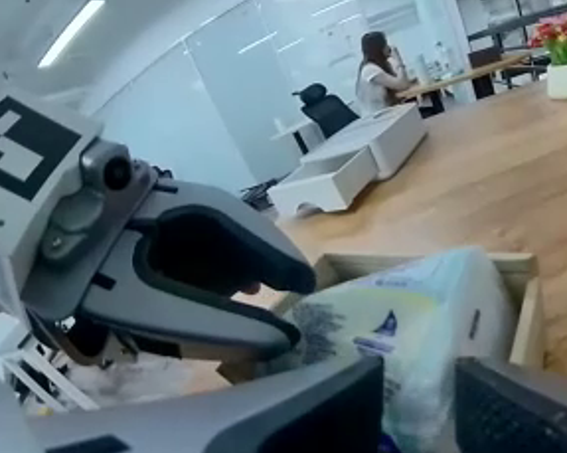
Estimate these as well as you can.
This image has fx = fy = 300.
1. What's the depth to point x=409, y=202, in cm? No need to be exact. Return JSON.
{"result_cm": 40}
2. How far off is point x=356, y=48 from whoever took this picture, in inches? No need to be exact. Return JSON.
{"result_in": 121}
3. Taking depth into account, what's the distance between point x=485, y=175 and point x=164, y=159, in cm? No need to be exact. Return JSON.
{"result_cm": 476}
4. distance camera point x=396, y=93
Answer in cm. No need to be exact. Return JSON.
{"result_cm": 186}
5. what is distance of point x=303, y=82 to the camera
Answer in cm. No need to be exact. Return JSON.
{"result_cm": 344}
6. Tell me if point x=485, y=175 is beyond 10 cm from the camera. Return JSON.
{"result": true}
